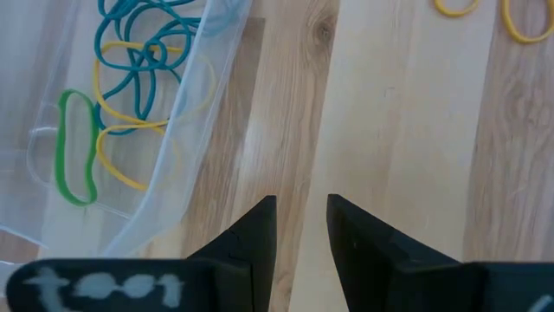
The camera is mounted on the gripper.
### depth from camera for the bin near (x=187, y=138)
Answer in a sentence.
Relative to the camera, the bin near (x=187, y=138) sits at a depth of 18 centimetres.

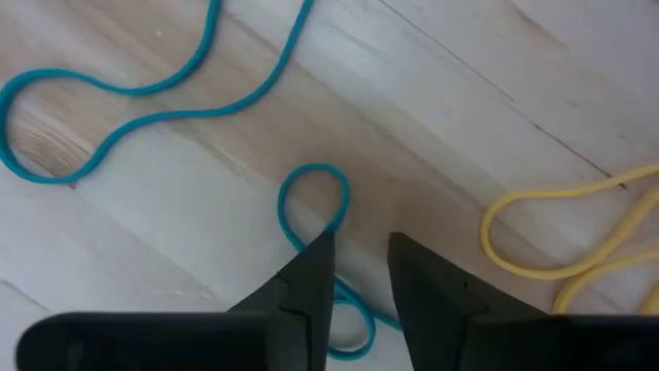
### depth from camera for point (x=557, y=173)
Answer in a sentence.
Relative to the camera, point (x=557, y=173) sits at a depth of 11 centimetres.

